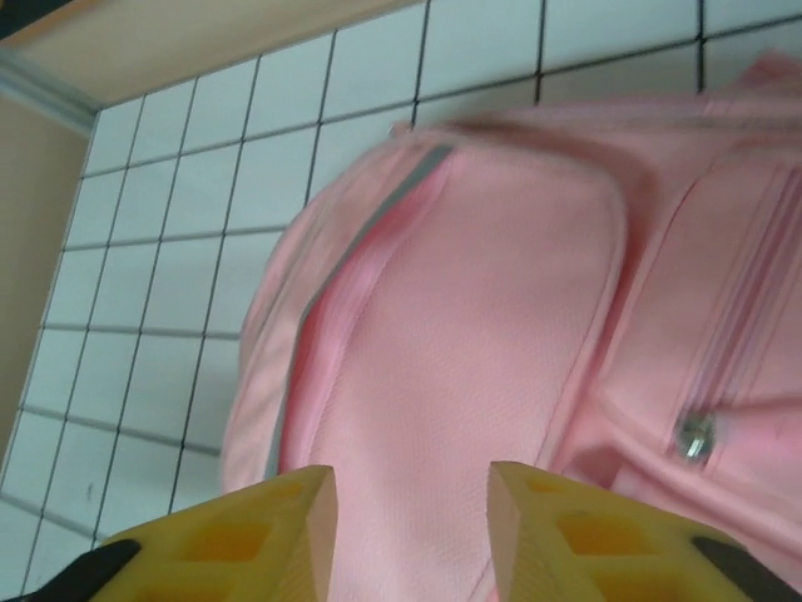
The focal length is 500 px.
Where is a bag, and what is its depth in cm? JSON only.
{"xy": [553, 289], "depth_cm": 20.4}
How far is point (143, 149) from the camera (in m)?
0.59
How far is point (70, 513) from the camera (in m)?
0.50
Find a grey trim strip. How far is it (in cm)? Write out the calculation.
Position in the image: (34, 88)
Edges: (35, 108), (53, 77)
Span in pixels = sqrt((53 - 35)**2 + (108 - 77)**2) = 36 px
Real span ~ 4.9 cm
Depth = focal length * real span / span in pixels = 500 * 4.9 / 36 = 68.1 cm
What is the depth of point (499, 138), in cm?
22.5
